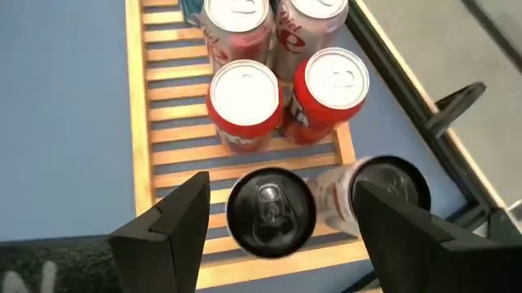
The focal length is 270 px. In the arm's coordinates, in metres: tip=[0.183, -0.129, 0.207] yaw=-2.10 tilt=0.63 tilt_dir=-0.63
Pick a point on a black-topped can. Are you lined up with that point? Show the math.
Black-topped can: at (269, 209)
Spot straight below the gripper: (276, 201)
Error right in the image ≈ -0.003 m
Error up in the image ≈ -0.004 m
Image right, in the arm's axes = (cos(yaw), sin(yaw)) = (cos(-2.10), sin(-2.10)) = (-0.505, -0.863)
Image up, in the arm's axes = (-sin(yaw), cos(yaw)) = (0.863, -0.505)
Move = error right × image right + error up × image up = -0.003 × (-0.505, -0.863) + (-0.004) × (0.863, -0.505) = (-0.002, 0.005) m
New position = tip + move = (0.183, -0.129) + (-0.002, 0.005) = (0.181, -0.124) m
Distance to move = √((-0.002)² + 0.005²) = 0.005 m
Lined up (within 0.02 m)? 0.005 < 0.02, so yes
